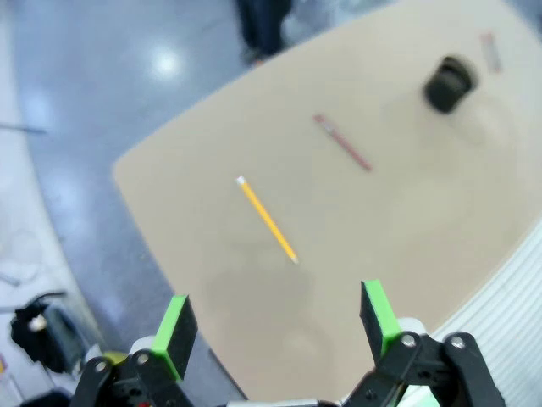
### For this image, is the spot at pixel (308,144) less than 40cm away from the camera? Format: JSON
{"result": false}

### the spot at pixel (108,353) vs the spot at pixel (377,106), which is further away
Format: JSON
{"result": "spot at pixel (108,353)"}

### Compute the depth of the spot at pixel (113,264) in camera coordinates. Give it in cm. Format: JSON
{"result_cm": 146.6}

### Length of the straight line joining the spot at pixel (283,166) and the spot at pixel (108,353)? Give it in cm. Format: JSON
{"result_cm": 137.0}

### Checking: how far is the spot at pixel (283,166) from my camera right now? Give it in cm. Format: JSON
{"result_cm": 53.6}

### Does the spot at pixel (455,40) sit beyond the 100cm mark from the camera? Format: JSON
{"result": false}

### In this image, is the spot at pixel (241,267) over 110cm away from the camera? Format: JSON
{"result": false}

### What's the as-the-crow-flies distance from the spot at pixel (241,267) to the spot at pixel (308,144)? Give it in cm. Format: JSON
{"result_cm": 24.5}

